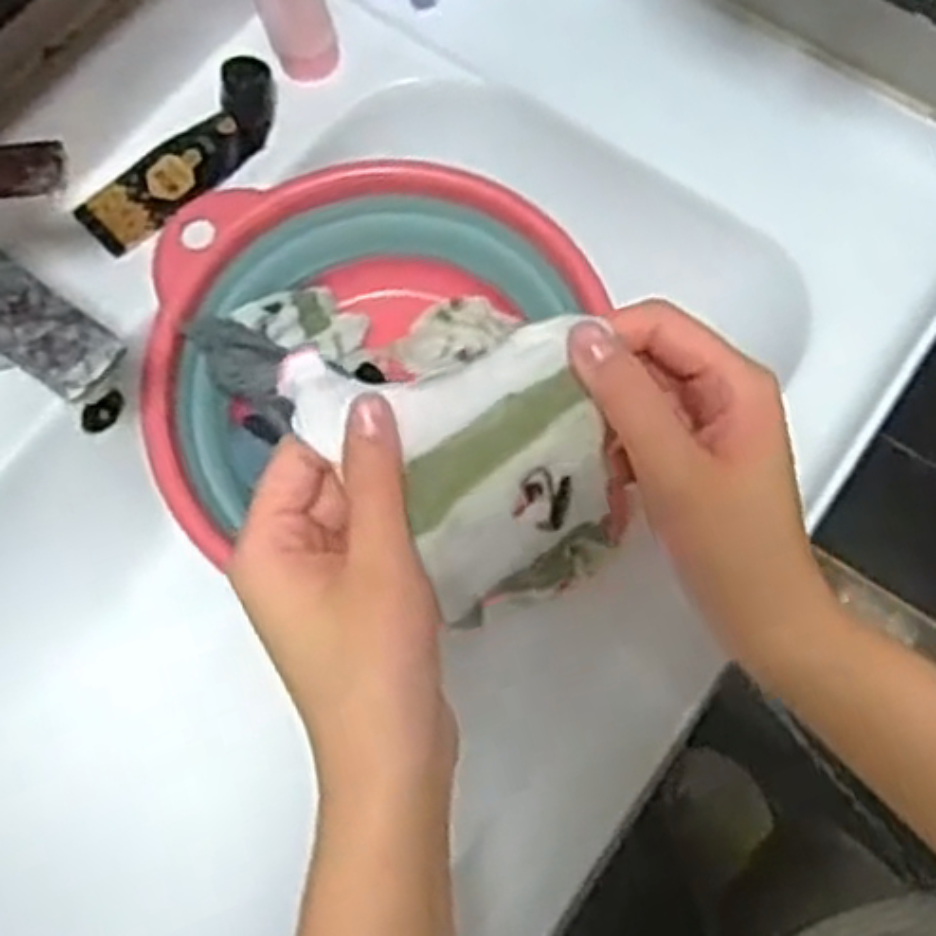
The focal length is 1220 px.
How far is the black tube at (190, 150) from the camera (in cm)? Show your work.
Opposite edges: (98, 244), (273, 72)
True span ≈ 14.4 cm
Span in the image = sqrt((273 - 98)^2 + (244 - 72)^2) = 245 px
Depth = focal length * true span / span in the image = 1220 * 14.4 / 245 = 71.7 cm
